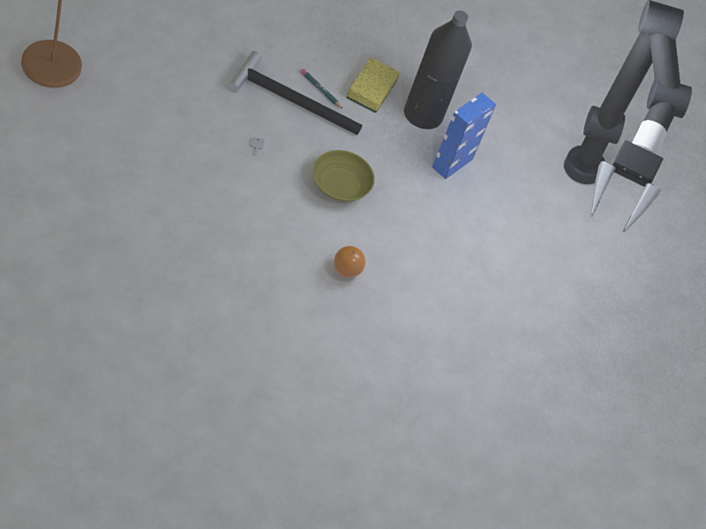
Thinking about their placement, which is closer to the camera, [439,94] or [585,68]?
[439,94]

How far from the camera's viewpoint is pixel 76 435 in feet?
12.769

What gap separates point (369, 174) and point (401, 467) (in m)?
0.685

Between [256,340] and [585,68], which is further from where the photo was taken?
[585,68]

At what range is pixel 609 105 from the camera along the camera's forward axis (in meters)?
4.347

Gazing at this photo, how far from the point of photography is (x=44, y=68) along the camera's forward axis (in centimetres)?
436.7

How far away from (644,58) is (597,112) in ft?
0.805

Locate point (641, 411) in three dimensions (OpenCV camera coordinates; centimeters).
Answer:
(57.2, 29.2, 421.0)

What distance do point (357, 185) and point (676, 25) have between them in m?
0.743

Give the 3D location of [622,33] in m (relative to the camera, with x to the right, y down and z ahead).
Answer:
(0.614, -0.525, 4.828)

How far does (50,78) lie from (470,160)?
2.943 ft

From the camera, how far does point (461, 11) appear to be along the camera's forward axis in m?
4.313

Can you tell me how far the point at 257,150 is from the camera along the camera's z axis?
172.57 inches

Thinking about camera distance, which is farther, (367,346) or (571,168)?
(571,168)

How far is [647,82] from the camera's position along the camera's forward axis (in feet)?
15.598

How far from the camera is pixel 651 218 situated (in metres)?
4.518

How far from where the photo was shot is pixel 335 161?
439.7cm
